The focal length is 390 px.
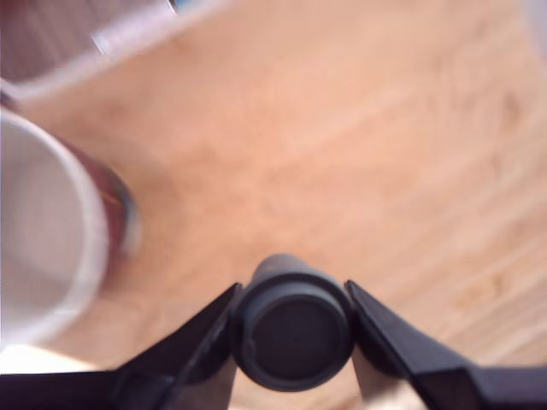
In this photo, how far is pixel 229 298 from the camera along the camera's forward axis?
11.6cm

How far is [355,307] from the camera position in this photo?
10.9 cm

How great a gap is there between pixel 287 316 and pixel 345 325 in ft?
0.051

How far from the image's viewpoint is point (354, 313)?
0.108 metres

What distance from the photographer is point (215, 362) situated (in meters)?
0.097

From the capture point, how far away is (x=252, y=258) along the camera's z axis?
0.215m

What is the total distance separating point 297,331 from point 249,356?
1.3 cm

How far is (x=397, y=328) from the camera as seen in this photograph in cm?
9.6

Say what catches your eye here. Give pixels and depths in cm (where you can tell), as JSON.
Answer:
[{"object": "wooden table", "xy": [342, 154]}, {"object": "red coffee cup", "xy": [47, 231]}, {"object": "grey coffee capsule", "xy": [292, 330], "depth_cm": 9.8}]

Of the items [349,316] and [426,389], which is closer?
[426,389]

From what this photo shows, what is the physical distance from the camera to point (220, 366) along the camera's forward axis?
10.1 centimetres

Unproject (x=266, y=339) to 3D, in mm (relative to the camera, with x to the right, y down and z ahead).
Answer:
(-3, 34, 98)

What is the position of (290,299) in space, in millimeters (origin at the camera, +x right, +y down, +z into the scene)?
(3, 24, 96)

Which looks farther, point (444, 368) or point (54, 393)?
point (444, 368)

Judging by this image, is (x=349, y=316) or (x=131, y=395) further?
(x=349, y=316)

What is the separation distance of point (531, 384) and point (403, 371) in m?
0.029

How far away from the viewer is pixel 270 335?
0.098 m
